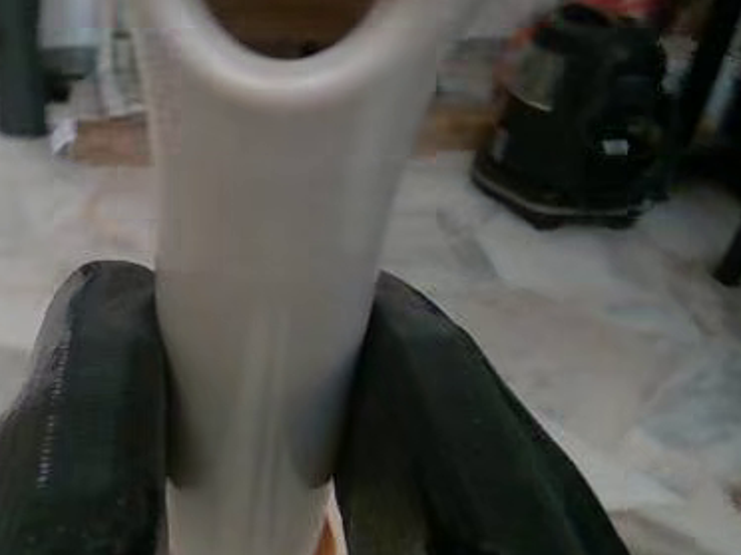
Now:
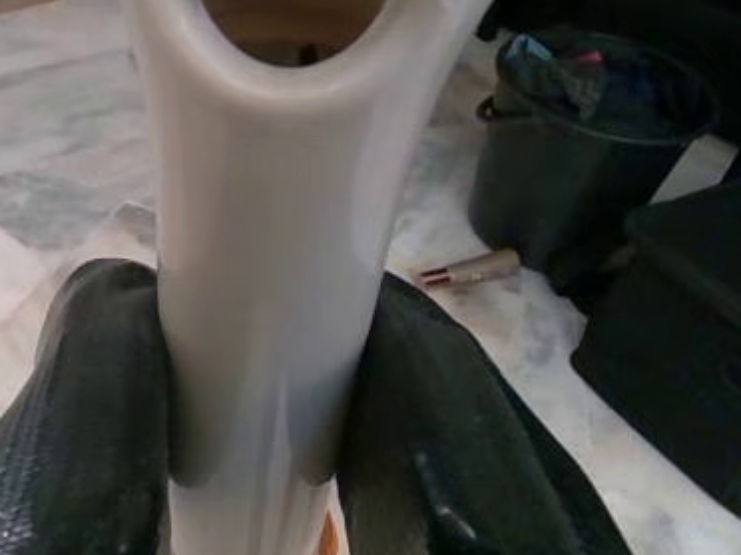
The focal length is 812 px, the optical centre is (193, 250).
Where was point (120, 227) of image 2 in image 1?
hidden
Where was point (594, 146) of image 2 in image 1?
out of view
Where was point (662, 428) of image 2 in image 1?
out of view
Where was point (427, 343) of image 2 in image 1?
on the gripper
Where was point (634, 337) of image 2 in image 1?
out of view
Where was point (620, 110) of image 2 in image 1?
out of view
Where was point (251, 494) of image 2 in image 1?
on the gripper
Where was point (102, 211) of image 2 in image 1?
hidden
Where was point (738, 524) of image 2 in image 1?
out of view
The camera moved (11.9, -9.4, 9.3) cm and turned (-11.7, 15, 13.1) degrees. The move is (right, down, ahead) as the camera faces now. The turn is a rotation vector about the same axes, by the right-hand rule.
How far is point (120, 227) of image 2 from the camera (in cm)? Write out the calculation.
In image 1: hidden, so can't triangulate
Depth by eye ≈ 122.3 cm
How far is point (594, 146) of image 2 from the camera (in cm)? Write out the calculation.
In image 1: out of view, so can't triangulate
Depth by eye ≈ 100.2 cm
